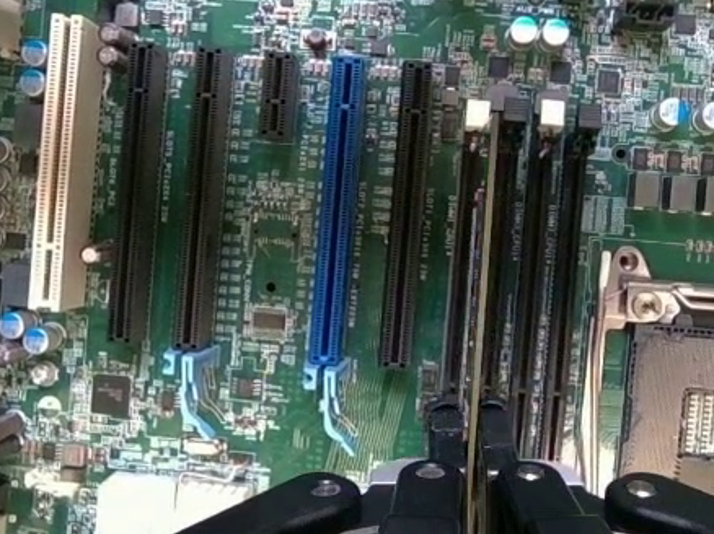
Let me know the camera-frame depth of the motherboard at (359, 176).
19.4 centimeters.
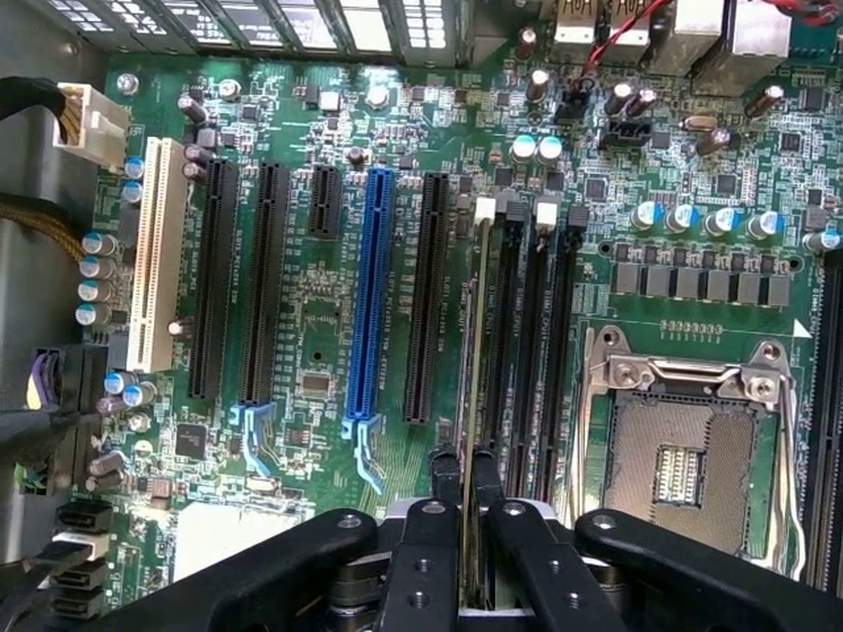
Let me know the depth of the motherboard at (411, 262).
19.3 centimeters.
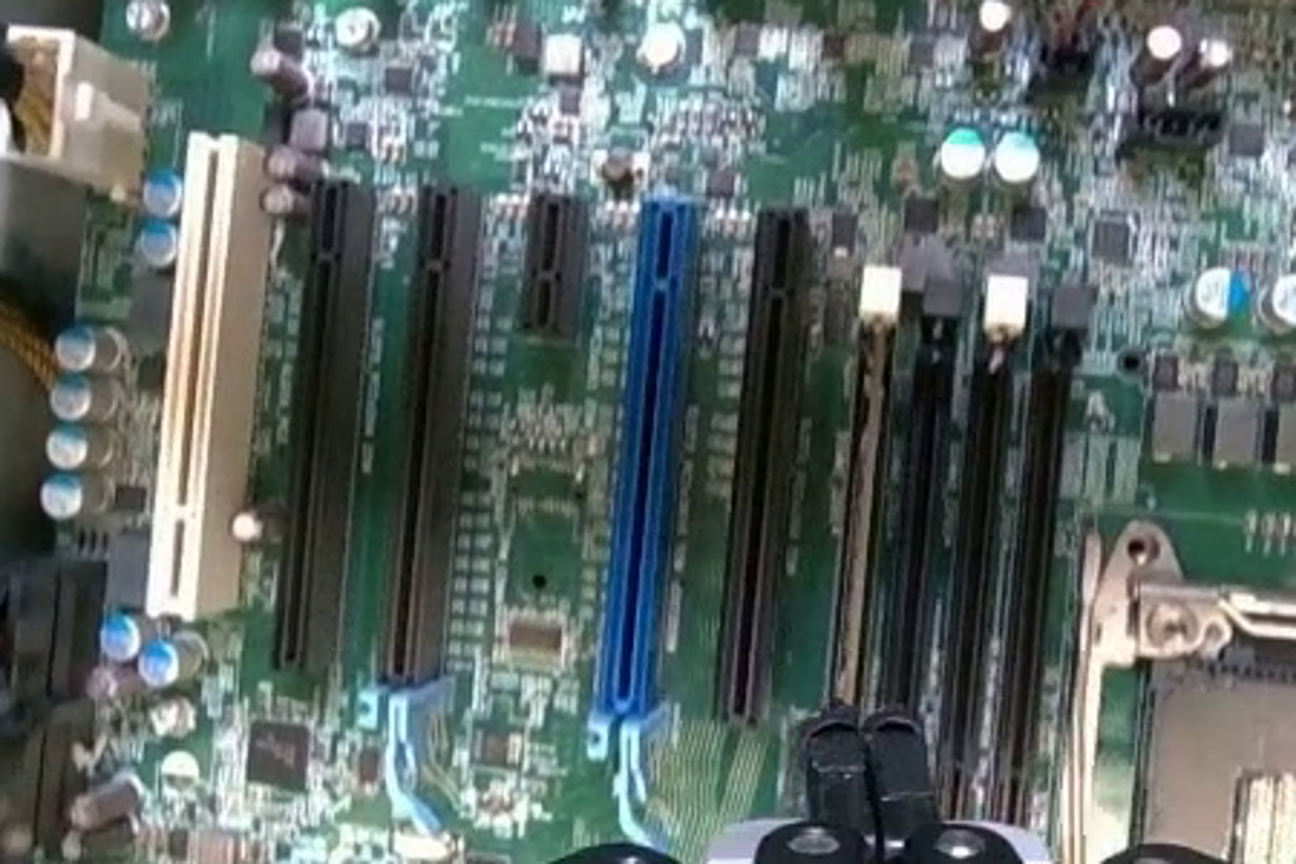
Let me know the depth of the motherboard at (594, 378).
20.8 centimeters.
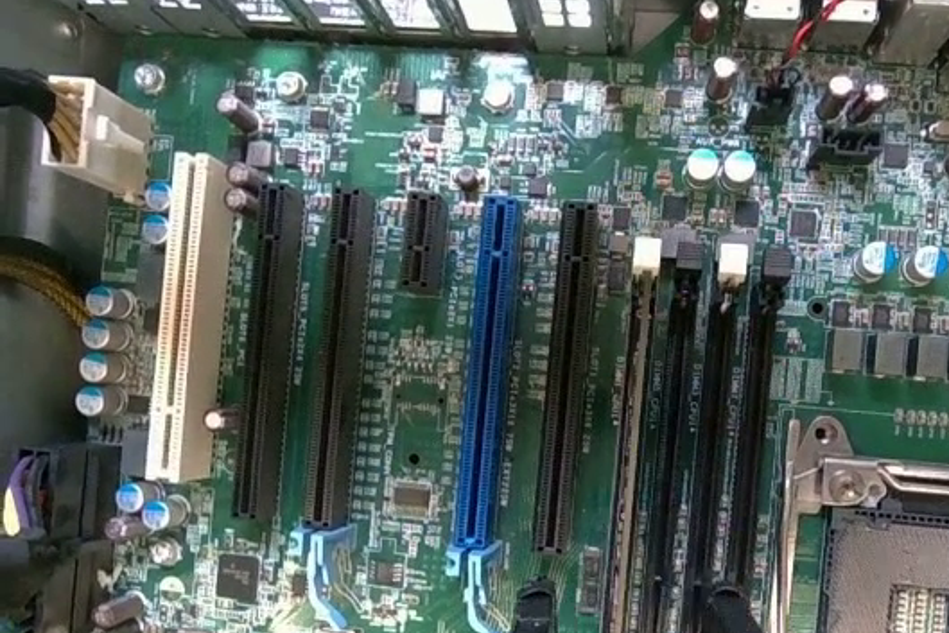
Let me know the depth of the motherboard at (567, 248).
17.8 centimeters.
